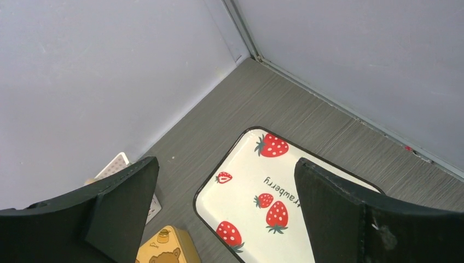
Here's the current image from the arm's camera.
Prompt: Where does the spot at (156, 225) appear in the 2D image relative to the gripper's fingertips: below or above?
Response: below

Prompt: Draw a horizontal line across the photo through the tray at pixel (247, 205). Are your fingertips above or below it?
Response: above

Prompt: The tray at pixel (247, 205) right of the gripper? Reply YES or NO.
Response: YES

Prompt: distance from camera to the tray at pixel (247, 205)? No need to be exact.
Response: 21 inches

